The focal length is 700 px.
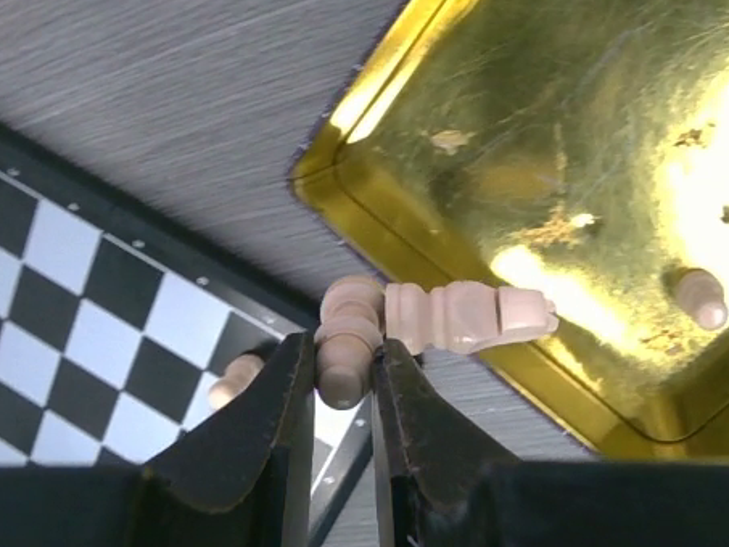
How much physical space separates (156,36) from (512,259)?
0.541 ft

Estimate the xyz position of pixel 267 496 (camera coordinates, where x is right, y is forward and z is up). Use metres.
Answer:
(-0.010, 0.069, -0.022)

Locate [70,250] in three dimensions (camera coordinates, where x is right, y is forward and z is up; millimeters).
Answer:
(-126, 295, 10)

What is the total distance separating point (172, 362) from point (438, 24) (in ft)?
0.570

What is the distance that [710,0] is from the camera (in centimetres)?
21.8

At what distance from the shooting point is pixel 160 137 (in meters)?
0.286

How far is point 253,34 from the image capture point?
264 millimetres

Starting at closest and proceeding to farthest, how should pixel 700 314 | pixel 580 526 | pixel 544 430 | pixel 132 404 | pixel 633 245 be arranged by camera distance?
pixel 580 526
pixel 700 314
pixel 633 245
pixel 544 430
pixel 132 404

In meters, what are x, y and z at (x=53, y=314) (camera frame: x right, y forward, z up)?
(-0.138, 0.307, -0.018)

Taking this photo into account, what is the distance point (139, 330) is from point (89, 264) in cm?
3.5

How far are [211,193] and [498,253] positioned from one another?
11.9 centimetres

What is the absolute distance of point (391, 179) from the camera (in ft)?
0.859

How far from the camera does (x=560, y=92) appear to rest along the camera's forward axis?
23.7 cm

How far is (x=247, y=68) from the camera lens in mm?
269

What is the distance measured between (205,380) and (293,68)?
0.134 metres

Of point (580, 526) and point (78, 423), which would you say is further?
point (78, 423)

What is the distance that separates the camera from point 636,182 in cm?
23.9

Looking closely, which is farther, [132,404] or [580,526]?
[132,404]

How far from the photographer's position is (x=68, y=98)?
0.293 metres

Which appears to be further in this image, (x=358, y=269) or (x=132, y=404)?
(x=132, y=404)

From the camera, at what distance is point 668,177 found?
23.6cm

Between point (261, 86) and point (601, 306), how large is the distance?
0.500 ft

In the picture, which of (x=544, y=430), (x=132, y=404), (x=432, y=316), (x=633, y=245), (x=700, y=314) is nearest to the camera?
(x=432, y=316)
